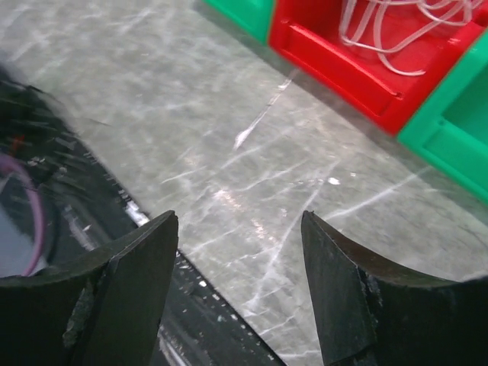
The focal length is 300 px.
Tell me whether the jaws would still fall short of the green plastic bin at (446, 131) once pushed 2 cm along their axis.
yes
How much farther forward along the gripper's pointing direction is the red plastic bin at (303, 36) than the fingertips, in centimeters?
About 13.3 cm along the axis.
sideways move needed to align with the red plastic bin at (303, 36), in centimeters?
For the red plastic bin at (303, 36): 4.2 cm right.
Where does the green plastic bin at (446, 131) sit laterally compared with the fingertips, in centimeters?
Close to 12.0 cm right.
